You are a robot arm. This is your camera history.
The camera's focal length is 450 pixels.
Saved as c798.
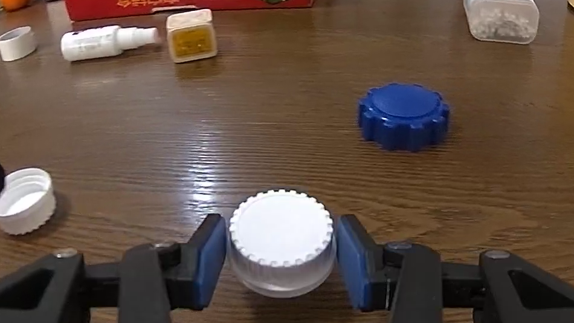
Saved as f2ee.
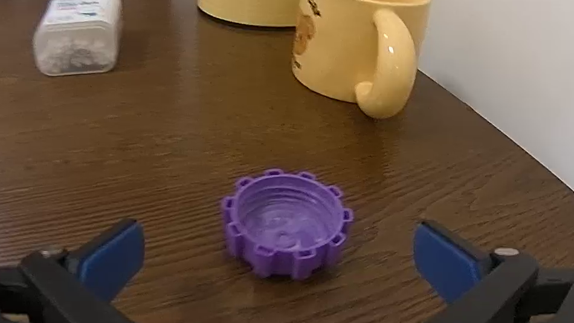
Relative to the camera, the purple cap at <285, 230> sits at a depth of 19 centimetres.
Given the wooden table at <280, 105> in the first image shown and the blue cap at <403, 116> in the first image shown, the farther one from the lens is the wooden table.
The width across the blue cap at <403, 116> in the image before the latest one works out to 5 centimetres.
